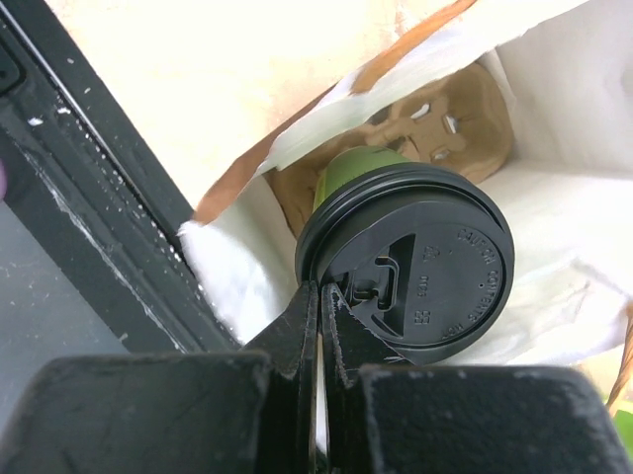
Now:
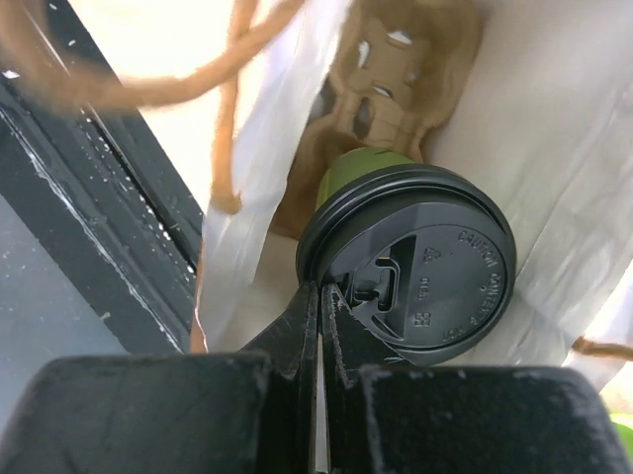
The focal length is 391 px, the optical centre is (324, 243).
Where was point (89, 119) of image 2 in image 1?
[104, 156]
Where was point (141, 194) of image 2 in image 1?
[153, 220]
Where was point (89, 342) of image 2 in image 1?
hidden
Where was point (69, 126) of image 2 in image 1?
[86, 163]
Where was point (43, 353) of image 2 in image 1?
hidden
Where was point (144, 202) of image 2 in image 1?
[156, 228]
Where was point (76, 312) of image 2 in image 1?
[96, 335]
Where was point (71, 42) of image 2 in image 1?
[87, 90]
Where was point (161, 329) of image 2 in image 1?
[176, 346]
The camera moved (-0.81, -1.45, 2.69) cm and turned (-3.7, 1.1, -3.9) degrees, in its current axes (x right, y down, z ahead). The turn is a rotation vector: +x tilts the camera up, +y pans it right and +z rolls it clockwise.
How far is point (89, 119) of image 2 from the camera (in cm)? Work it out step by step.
Match in image 1: (104, 156)
Lens distortion: small
Corrected for the turn = (104, 156) rotated by (3.7, -1.1, 3.9) degrees = (97, 112)
Parallax in x = 97 − 89 = 8 px, too small to triangulate
Depth ≈ 33.7 cm
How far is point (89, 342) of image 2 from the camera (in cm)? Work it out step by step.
Match in image 1: hidden, so can't triangulate
Depth ≈ 40.1 cm
